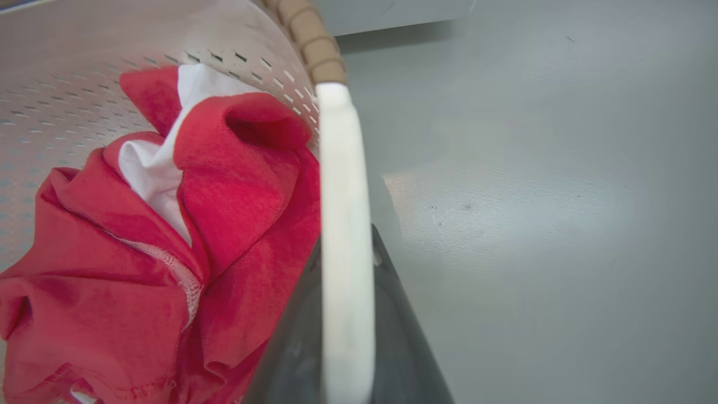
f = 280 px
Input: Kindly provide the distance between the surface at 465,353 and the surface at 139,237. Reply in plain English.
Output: The surface at 465,353 and the surface at 139,237 are 22.1 centimeters apart.
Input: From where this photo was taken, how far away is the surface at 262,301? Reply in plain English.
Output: The distance between the lens and the surface at 262,301 is 15.4 centimeters.
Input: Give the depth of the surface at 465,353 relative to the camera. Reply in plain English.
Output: From where the picture was taken, the surface at 465,353 is about 20.0 centimeters away.
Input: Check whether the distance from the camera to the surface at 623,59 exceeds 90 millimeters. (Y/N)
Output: Y
